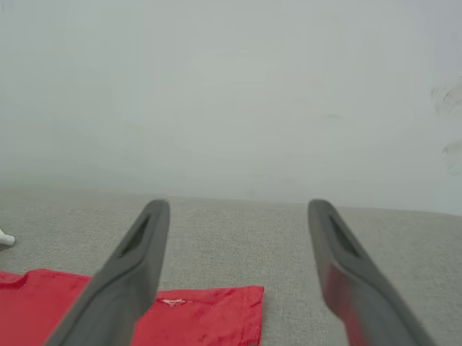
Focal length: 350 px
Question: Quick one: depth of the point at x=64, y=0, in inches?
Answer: ~22.9 in

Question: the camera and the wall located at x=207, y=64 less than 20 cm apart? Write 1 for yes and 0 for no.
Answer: 0

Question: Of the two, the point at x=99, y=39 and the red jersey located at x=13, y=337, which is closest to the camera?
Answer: The red jersey located at x=13, y=337

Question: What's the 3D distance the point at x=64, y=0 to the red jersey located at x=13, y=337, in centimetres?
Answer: ~52.9 cm

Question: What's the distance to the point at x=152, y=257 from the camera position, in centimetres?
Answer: ~8.8 cm

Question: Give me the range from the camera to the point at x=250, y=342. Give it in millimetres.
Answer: ~264 mm

